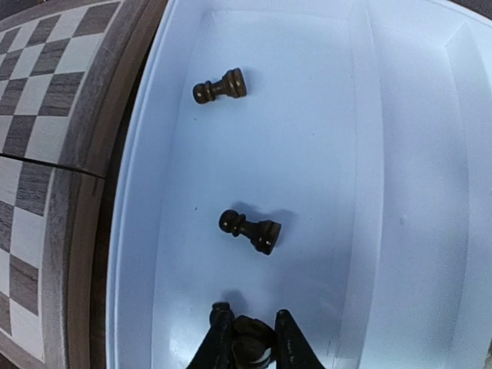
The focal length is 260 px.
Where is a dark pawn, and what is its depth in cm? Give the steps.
Location: (264, 232)
Opposite edges: (221, 217), (276, 240)
Size in pixels = √((276 - 221)² + (240 - 217)²) = 60 px
Actual size ≈ 2.7 cm
Distance = focal length × actual size / size in pixels = 260 × 2.7 / 60 = 11.7 cm
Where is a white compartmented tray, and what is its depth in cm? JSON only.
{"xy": [356, 142], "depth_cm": 13.0}
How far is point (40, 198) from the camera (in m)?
0.11
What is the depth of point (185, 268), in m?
0.12
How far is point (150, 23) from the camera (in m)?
0.14
